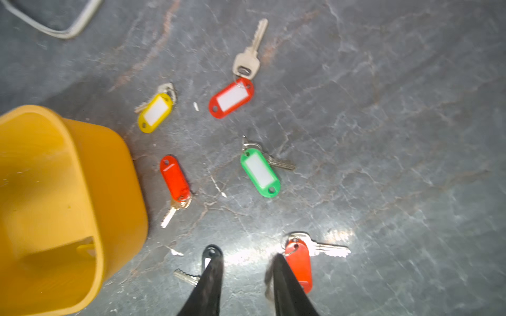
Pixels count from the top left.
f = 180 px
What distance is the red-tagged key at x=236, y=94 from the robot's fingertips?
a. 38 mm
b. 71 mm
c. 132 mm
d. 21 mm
c. 132 mm
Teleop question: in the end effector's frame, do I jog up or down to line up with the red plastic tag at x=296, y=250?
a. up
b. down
b. down
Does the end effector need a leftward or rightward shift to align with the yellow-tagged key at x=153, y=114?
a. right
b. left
b. left
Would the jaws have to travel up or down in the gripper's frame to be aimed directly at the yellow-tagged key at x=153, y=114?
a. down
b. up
b. up
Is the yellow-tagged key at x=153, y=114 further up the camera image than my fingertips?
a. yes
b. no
a. yes
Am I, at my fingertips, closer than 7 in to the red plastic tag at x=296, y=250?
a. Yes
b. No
a. Yes
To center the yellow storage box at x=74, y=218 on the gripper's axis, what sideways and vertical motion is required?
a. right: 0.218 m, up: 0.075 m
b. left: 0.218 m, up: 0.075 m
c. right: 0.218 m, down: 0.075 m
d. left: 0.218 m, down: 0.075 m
d. left: 0.218 m, down: 0.075 m
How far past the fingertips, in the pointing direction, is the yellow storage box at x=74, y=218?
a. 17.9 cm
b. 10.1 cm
b. 10.1 cm
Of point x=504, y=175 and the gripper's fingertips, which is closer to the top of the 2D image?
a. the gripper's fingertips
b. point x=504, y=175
b. point x=504, y=175
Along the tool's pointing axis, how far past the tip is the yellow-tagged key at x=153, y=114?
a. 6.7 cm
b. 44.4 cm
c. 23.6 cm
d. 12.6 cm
d. 12.6 cm
